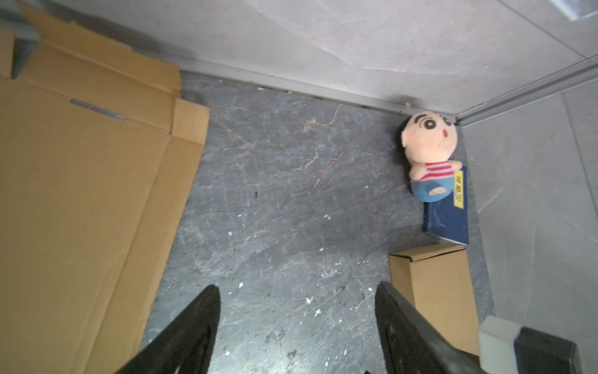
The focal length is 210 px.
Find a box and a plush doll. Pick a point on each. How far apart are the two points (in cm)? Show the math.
Box: at (430, 278), depth ≈ 37.9 cm
Plush doll: at (428, 135), depth ≈ 39.5 cm
Offset in the image plane ≈ 24.5 cm
Depth offset = 39.5 − 37.9 = 1.6 cm
Straight-line distance = √(offset in the image plane² + depth offset²) = √(24.5² + 1.6²) = 24.6 cm
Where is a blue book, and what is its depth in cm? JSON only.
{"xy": [445, 213], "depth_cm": 48.4}
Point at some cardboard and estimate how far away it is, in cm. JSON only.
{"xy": [98, 161], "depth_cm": 25.4}
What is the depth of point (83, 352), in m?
0.223
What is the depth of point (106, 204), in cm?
25.1
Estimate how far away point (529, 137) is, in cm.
51.0
